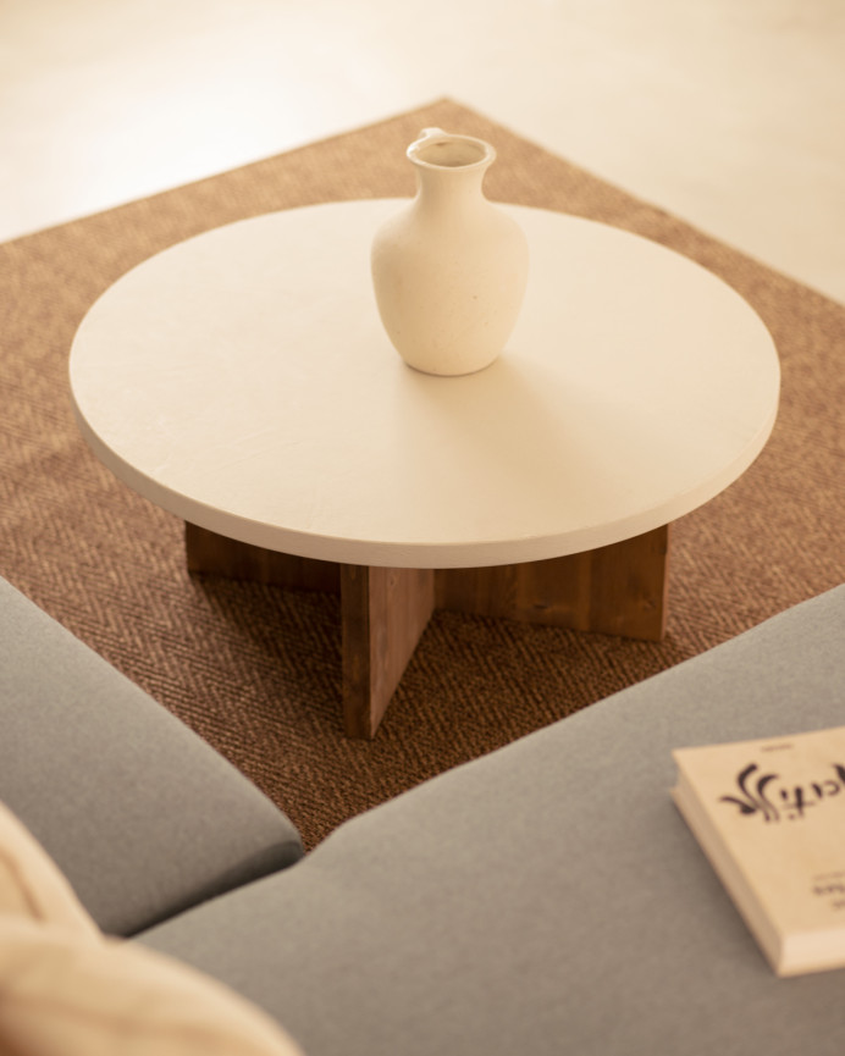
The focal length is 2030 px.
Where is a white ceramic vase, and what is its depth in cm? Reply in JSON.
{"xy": [449, 263], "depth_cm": 229.4}
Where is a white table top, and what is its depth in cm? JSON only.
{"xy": [402, 444], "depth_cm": 228.5}
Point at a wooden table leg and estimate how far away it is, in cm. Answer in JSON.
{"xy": [482, 590], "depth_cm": 264.8}
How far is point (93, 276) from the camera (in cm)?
343.1
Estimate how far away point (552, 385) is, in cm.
238.4
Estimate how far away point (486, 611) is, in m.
2.671
